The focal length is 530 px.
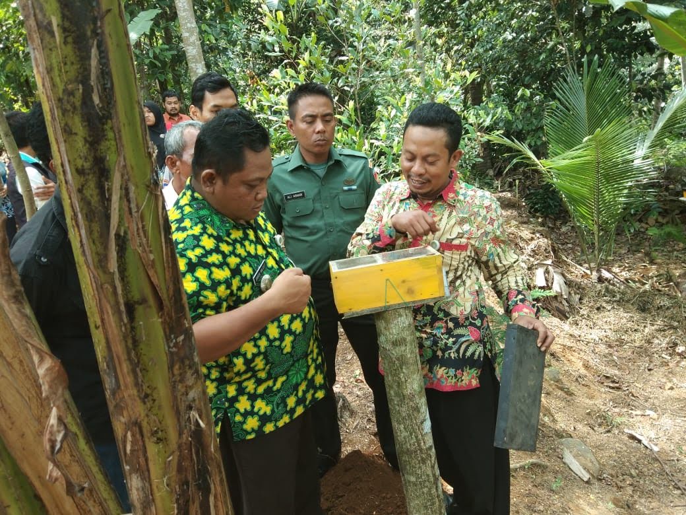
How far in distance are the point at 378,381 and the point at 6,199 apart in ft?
8.81

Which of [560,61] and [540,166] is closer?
[540,166]

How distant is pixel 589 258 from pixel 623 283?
476 millimetres

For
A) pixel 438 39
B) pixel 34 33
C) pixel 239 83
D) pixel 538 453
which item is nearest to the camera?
pixel 34 33

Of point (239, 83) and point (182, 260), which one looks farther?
point (239, 83)

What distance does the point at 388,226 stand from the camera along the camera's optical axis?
192cm

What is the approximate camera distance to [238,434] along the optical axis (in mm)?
1599

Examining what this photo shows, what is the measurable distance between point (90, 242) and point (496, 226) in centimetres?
153

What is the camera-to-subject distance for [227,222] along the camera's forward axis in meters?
1.58

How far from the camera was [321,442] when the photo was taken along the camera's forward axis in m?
2.76

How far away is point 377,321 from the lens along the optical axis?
5.72 feet

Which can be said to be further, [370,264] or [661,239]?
[661,239]

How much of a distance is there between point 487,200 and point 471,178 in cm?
695

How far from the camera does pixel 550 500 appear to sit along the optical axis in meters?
2.89

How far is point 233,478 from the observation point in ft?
5.71

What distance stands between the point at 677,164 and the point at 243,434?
8.10 m

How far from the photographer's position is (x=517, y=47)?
24.6ft

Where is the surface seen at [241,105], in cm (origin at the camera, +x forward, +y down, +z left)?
(458, -131, 88)

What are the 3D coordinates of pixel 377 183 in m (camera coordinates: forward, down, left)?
(2.73, -0.38, -0.18)

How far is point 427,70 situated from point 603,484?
3.56 meters

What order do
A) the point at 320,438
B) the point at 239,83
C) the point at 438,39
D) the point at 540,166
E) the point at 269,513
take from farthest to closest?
the point at 438,39
the point at 239,83
the point at 540,166
the point at 320,438
the point at 269,513

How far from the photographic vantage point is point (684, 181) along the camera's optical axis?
25.2 feet

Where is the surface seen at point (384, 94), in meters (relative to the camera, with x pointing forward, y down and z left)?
(4.37, -1.35, -0.35)
